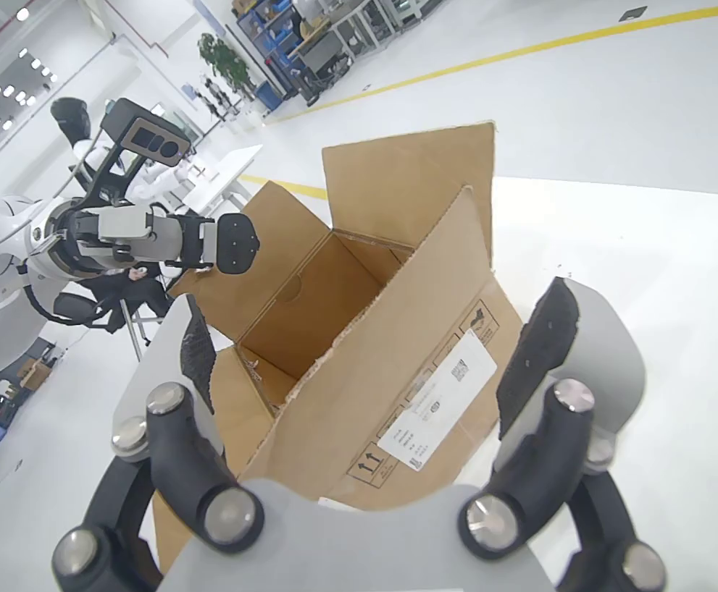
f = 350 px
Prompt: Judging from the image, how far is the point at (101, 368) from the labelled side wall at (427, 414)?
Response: 384.9 cm

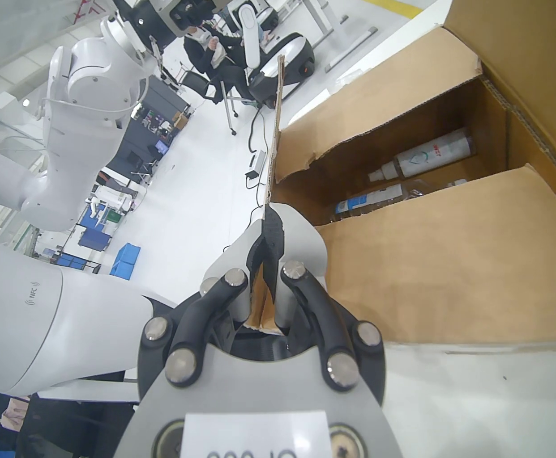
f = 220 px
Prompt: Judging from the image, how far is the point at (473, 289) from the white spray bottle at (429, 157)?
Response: 22.7 cm

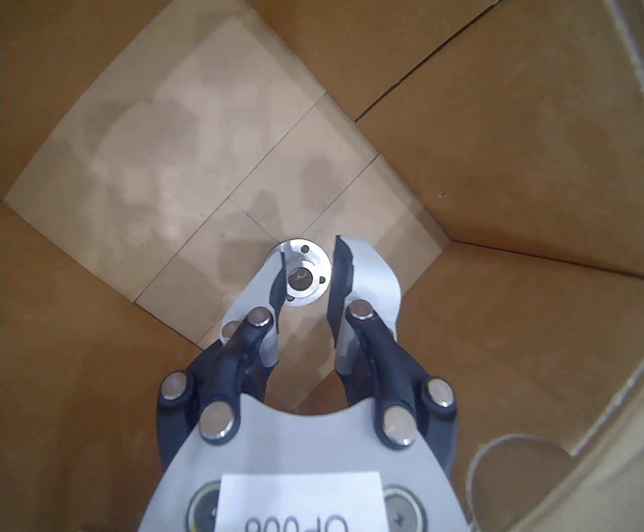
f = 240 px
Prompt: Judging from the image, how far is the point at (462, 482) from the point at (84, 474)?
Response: 16.5 cm

